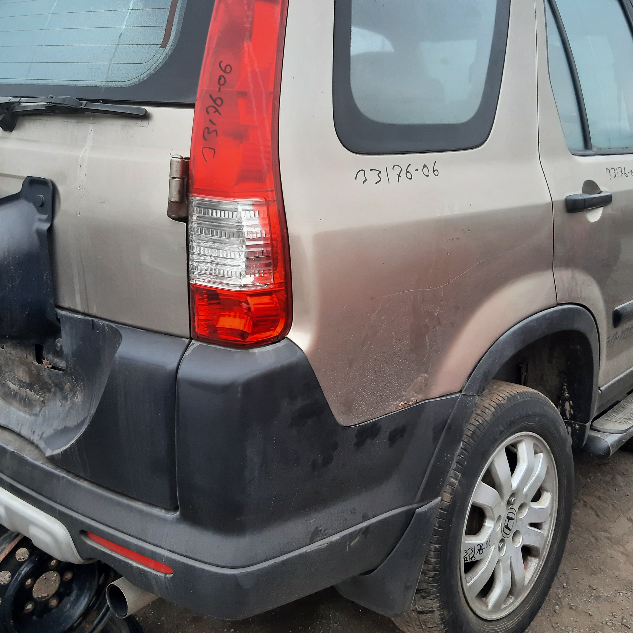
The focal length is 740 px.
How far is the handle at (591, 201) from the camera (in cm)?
175.0
